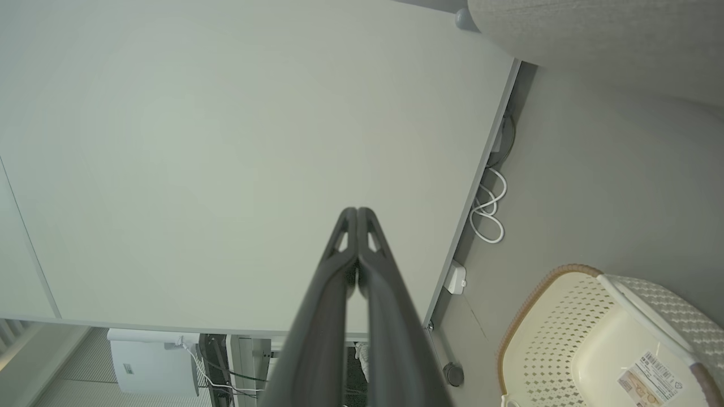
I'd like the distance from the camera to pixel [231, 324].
It's roughly 86.6 centimeters from the lens.

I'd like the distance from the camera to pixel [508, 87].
It's roughly 64.2 centimeters from the lens.

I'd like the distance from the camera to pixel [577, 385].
It's roughly 45.8 centimeters from the lens.

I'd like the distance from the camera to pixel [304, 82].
It's roughly 58.3 centimeters from the lens.

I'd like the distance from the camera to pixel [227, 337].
It's roughly 92.1 centimeters from the lens.

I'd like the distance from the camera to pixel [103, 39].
It's roughly 50.4 centimeters from the lens.

